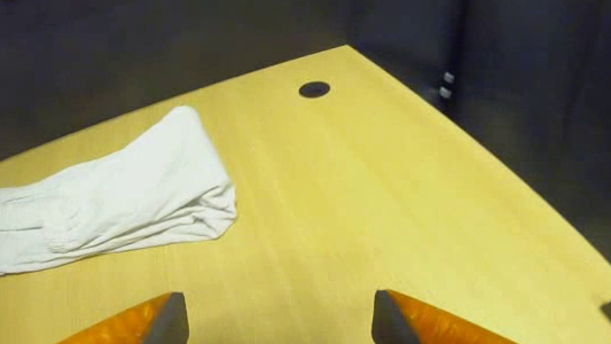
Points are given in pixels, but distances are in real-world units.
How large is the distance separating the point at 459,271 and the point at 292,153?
296mm

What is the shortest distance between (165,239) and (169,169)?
0.365 feet

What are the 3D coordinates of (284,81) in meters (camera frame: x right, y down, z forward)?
(-0.038, -0.194, 0.678)

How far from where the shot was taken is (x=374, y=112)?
569 millimetres

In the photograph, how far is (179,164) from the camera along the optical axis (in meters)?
0.485

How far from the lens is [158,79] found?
627mm

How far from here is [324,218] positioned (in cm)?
43.8

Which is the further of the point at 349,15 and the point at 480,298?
the point at 349,15

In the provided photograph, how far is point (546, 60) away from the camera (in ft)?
1.787

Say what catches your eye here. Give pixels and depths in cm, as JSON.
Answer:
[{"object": "table", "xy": [410, 215], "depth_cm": 42.0}, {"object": "trousers", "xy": [77, 208], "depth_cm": 45.8}]

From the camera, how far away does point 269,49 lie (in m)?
0.678

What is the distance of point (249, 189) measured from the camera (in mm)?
491

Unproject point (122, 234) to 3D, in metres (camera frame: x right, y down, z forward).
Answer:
(-0.238, 0.098, 0.434)

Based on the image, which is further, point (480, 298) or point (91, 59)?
point (91, 59)

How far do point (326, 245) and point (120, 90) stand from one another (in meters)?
0.493

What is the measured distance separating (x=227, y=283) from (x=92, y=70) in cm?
46.8

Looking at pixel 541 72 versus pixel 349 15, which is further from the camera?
pixel 349 15

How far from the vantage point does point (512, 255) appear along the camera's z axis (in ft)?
1.153
